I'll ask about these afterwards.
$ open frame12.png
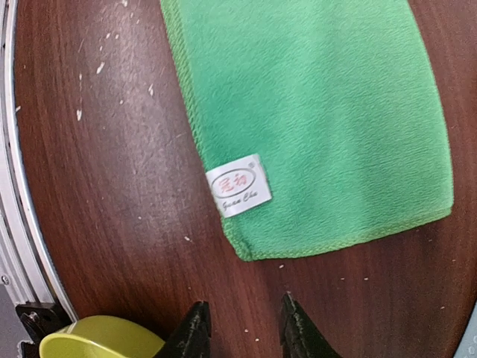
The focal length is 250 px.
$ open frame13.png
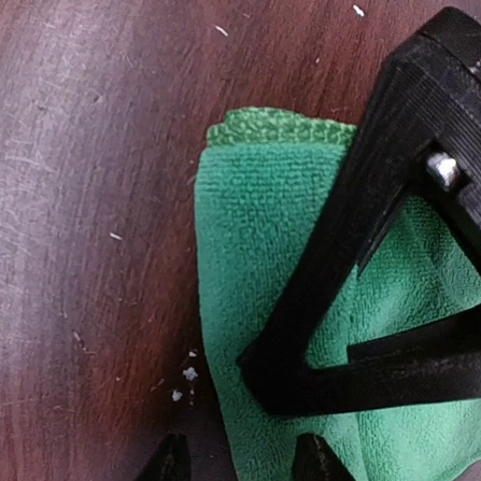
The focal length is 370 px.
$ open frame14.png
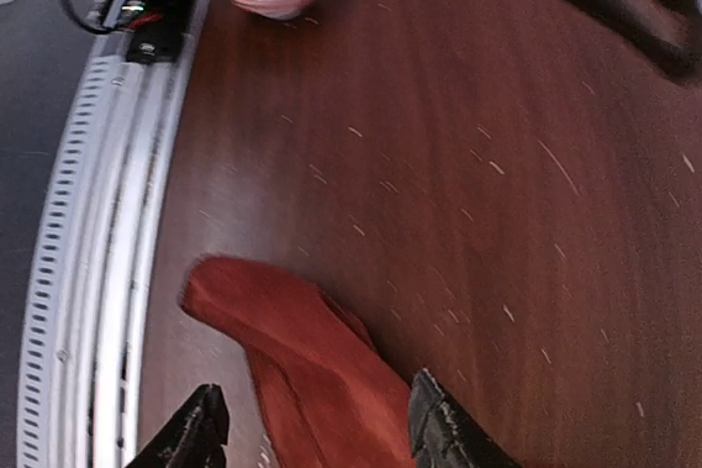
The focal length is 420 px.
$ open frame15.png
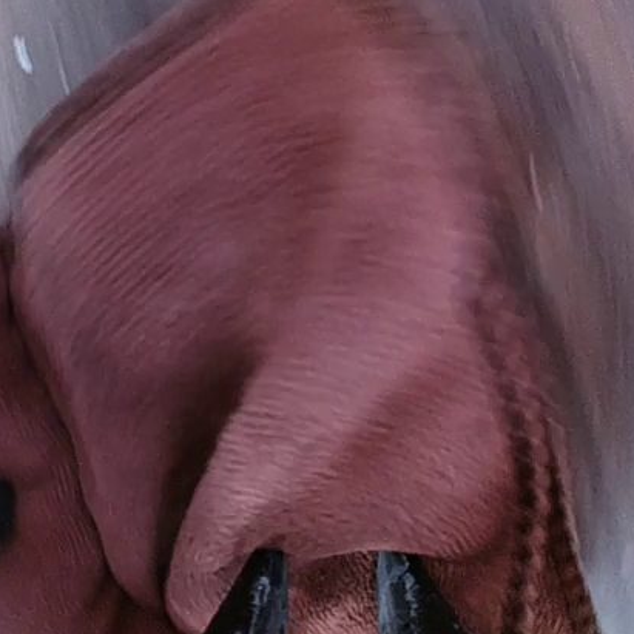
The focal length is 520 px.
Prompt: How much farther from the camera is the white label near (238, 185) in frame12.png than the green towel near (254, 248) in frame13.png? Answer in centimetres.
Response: 5.5cm

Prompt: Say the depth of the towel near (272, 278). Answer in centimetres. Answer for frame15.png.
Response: Roughly 8.2cm

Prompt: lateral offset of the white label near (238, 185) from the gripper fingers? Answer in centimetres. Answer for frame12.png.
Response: Left: 0.4cm

